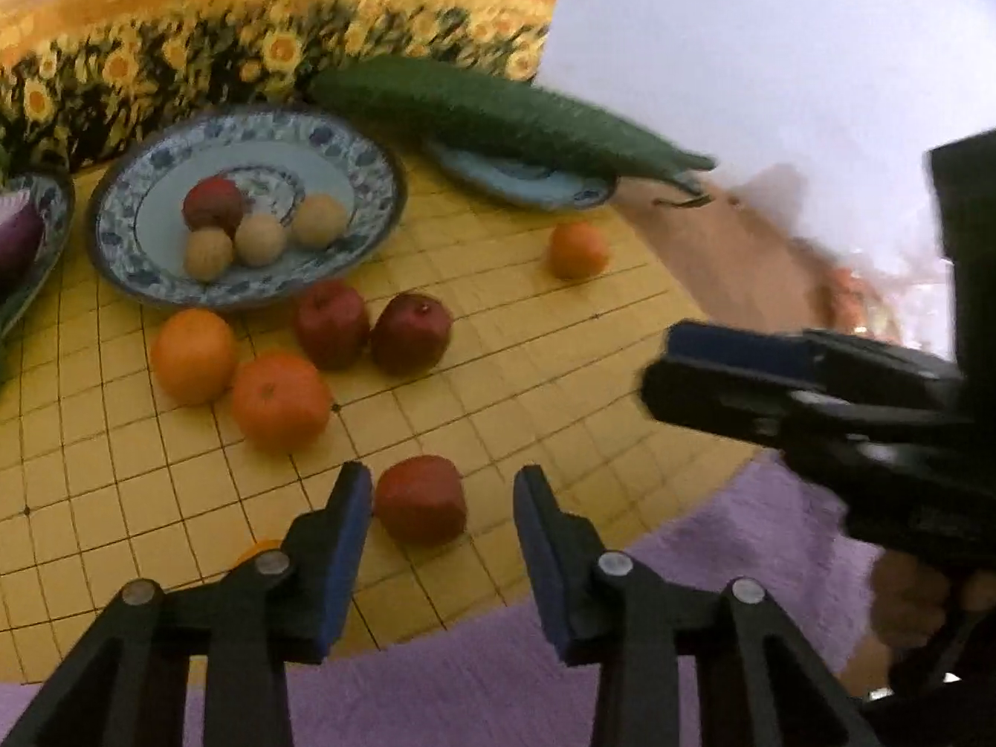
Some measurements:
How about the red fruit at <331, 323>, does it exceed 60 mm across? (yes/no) no
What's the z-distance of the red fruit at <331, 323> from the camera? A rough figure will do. 16 cm or so.
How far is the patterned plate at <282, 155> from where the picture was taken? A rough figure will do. Depth: 24 cm.
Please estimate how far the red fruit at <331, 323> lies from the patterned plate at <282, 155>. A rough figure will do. I'd say 15 cm.
